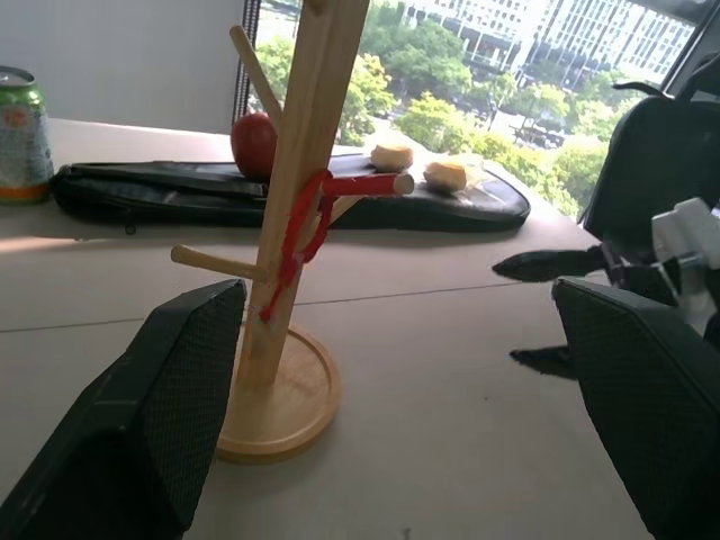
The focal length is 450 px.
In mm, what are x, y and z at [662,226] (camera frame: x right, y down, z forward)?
(202, -30, 294)

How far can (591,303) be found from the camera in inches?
3.45

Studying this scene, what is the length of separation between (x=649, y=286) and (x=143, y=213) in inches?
17.63

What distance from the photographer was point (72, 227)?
1.386ft

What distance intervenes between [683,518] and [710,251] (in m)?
0.268

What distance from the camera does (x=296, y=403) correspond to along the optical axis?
30.0cm

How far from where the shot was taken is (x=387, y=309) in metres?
0.445

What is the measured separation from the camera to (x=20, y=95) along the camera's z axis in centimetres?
39.0

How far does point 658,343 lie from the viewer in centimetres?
6.8

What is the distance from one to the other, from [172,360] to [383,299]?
0.396 metres

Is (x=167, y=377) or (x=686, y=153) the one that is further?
(x=686, y=153)

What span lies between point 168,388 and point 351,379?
0.992 ft

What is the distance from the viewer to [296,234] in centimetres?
21.6

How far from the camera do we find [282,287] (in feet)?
0.791

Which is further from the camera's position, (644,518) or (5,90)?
(5,90)

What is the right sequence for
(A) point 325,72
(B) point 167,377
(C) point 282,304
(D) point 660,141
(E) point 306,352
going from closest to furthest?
(B) point 167,377, (A) point 325,72, (C) point 282,304, (E) point 306,352, (D) point 660,141

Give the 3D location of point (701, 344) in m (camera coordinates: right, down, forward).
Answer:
(0.053, 0.011, 0.067)

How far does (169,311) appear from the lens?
0.076 metres

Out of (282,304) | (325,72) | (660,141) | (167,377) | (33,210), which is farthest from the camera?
(660,141)

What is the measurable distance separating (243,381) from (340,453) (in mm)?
80

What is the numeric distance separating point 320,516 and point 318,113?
0.715 feet

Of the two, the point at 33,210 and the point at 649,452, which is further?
the point at 33,210

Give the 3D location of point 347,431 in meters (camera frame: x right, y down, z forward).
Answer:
(-0.009, 0.112, 0.310)
